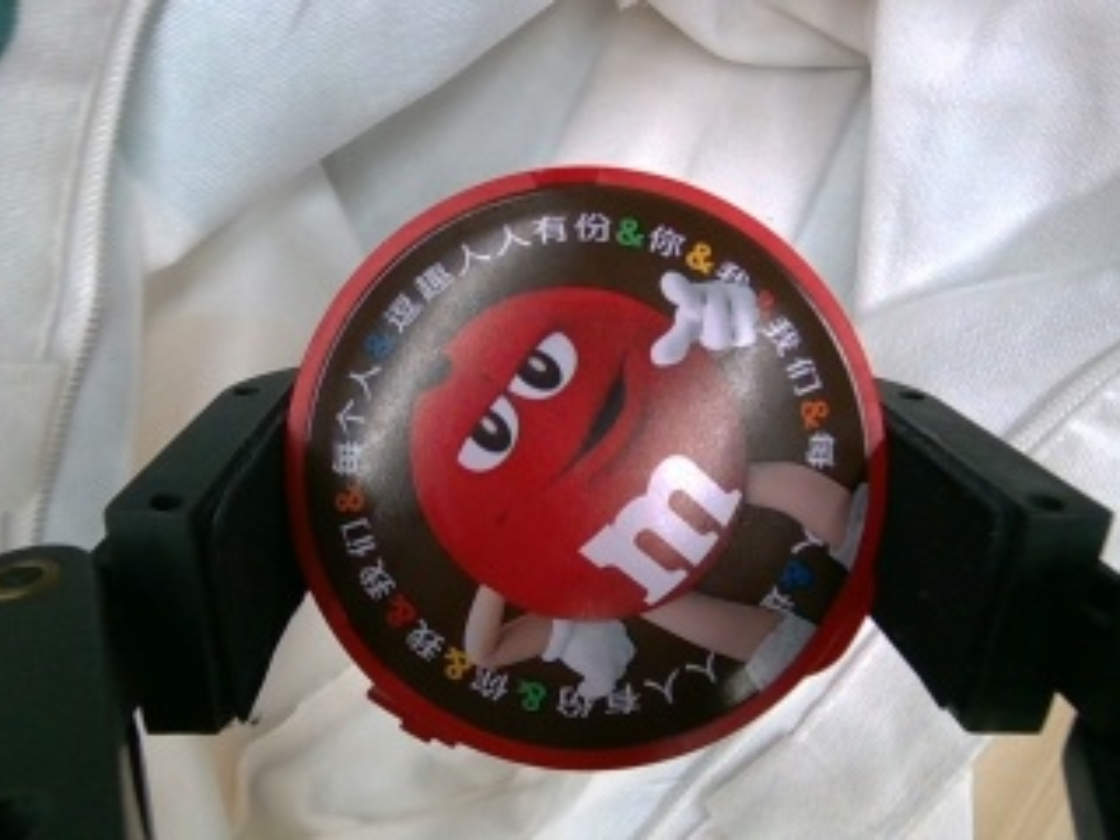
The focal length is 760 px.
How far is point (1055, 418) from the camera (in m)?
0.153
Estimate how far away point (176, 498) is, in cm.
6.4
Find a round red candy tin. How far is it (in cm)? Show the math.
Pixel: (586, 442)
Edges: (586, 169), (586, 764)
Size in the image = 764 - 169 = 595 px
Real size ≈ 5.6 cm
Depth = focal length · real size / size in the image = 760 · 5.6 / 595 = 7.2 cm
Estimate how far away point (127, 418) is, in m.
0.140
